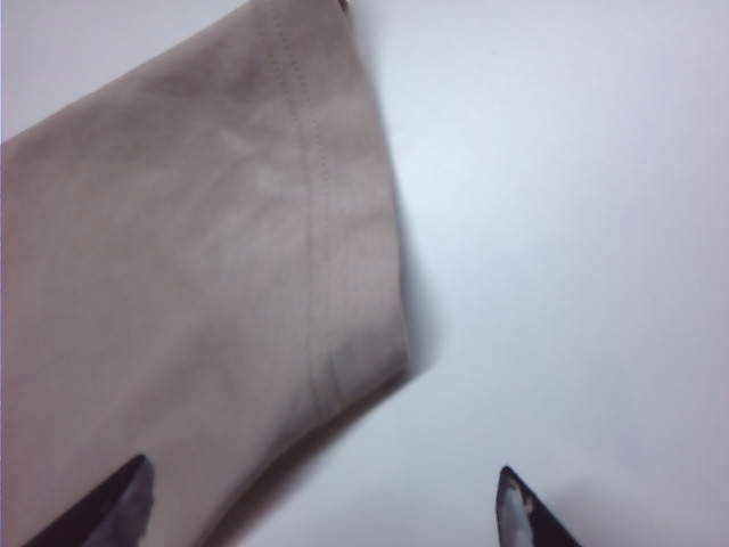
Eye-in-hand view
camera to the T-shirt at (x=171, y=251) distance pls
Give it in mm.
179
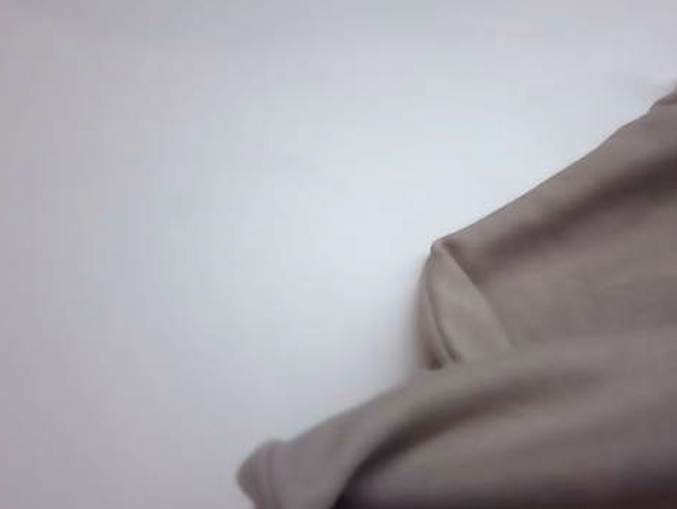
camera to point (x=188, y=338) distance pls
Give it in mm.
190
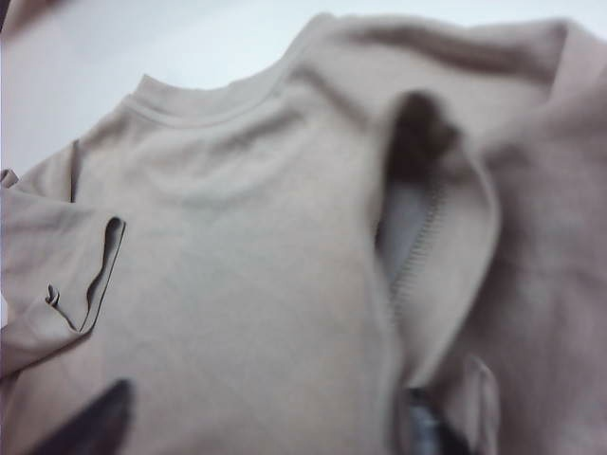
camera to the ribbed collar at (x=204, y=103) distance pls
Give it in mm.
293
